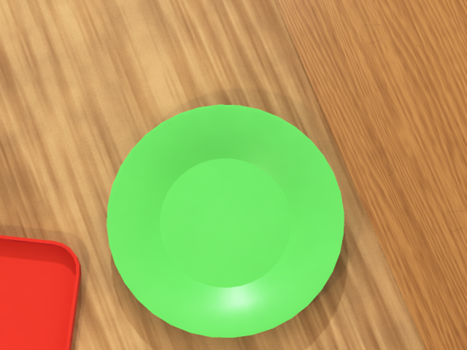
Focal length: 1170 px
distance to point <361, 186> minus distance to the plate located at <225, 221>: 3.1 feet.
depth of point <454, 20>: 5.9 feet.
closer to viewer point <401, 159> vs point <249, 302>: Point <249, 302>.
